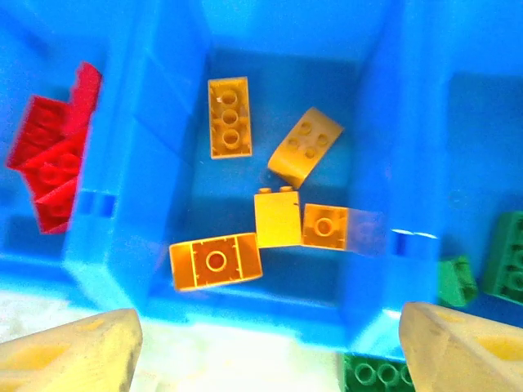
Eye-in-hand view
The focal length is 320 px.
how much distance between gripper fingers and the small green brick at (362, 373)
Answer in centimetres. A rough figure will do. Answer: 17 centimetres away.
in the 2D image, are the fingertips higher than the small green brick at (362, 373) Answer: Yes.
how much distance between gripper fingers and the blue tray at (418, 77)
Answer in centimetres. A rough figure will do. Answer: 14 centimetres away.
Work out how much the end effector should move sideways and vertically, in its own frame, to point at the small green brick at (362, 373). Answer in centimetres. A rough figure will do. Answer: Go 7 centimetres to the right and 14 centimetres down.
